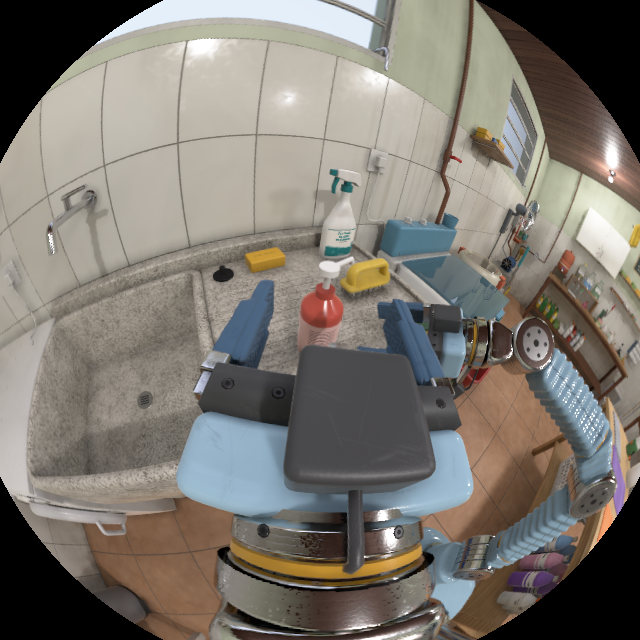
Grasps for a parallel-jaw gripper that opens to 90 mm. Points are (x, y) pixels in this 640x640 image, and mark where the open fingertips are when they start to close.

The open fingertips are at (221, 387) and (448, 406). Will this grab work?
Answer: Yes

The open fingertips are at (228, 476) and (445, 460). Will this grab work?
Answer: Yes

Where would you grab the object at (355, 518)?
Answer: [[235, 481], [439, 478]]

